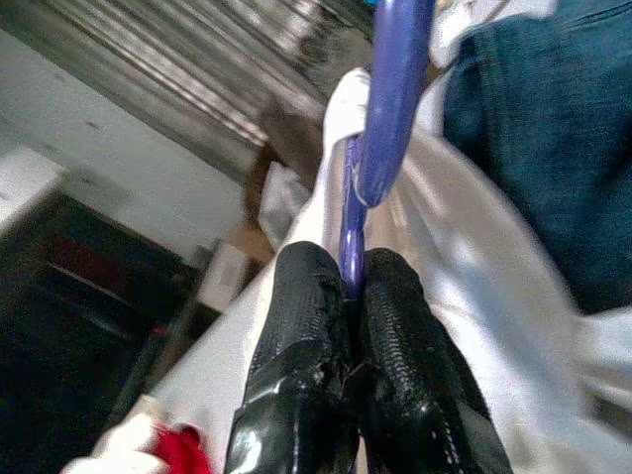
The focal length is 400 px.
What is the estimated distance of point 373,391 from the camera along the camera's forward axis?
0.060 meters

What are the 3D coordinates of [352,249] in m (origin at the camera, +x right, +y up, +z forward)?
(0.008, -0.003, 0.083)

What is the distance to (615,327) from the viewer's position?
0.176m

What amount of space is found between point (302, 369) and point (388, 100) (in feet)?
0.138

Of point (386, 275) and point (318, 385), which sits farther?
point (386, 275)

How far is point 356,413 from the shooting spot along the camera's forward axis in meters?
0.061

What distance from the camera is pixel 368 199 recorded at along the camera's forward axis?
0.073 m

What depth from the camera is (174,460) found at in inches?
21.88

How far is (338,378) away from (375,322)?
1.3cm

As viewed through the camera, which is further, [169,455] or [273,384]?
[169,455]

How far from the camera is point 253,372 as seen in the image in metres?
0.062

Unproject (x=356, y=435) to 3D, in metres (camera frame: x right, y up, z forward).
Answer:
(0.006, -0.030, 0.061)

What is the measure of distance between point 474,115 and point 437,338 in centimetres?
16.4

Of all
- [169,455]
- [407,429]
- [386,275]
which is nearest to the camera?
[407,429]

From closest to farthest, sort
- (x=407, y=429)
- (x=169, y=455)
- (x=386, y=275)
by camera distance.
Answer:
1. (x=407, y=429)
2. (x=386, y=275)
3. (x=169, y=455)

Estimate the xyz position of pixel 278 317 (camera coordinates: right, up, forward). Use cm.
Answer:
(-0.6, -1.4, 6.7)

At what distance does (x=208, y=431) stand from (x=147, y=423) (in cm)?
9.3

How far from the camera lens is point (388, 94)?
6.0 centimetres

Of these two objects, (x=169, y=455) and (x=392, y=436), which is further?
(x=169, y=455)

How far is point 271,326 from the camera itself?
0.219ft

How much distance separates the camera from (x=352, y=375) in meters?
0.062

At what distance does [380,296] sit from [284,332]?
0.79 inches
